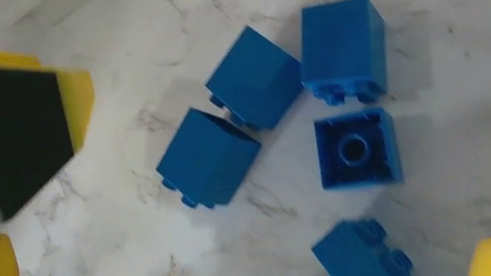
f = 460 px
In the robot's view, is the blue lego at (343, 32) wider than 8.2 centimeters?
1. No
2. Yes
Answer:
1
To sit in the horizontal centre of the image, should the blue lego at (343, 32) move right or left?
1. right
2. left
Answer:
2
